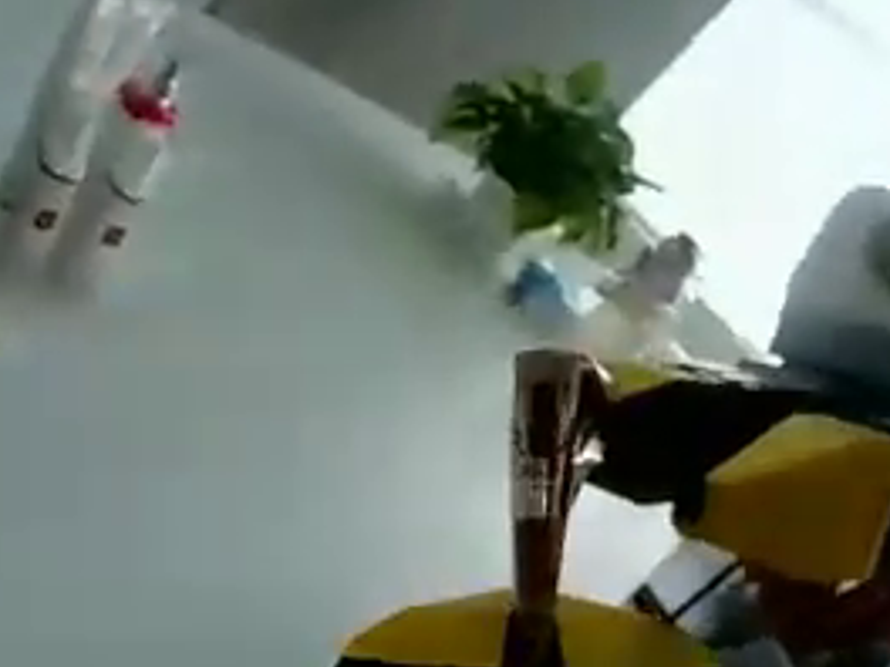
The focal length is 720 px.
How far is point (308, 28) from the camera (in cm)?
310.5
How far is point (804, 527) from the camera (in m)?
0.109
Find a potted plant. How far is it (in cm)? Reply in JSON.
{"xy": [551, 136], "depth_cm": 116.3}
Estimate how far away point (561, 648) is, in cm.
8.8
